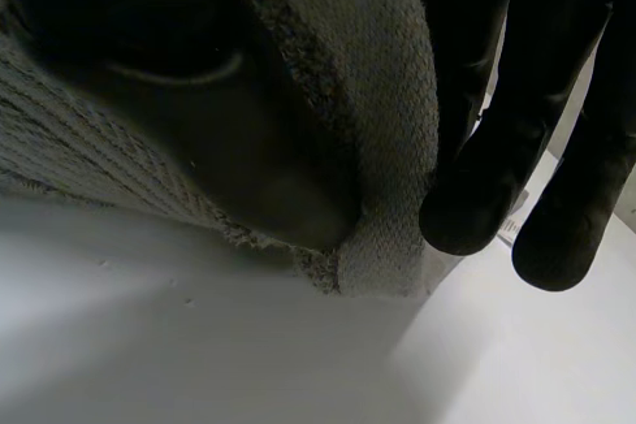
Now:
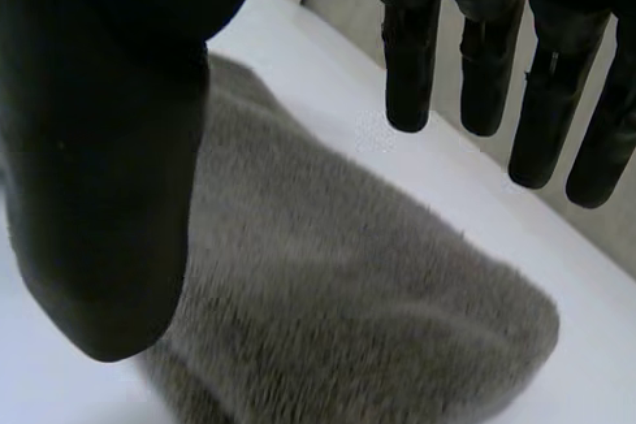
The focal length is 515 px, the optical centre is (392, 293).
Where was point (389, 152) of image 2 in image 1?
out of view
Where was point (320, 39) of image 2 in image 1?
out of view
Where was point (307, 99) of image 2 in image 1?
out of view
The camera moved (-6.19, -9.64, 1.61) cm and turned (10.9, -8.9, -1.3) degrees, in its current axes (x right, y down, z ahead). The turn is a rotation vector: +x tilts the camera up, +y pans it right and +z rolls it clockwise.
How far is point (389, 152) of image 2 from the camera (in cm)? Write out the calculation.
Same point in image 1: out of view, so can't triangulate
Estimated depth ~ 55.4 cm
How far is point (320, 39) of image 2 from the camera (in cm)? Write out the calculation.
Same point in image 1: out of view, so can't triangulate
Estimated depth ~ 78.6 cm
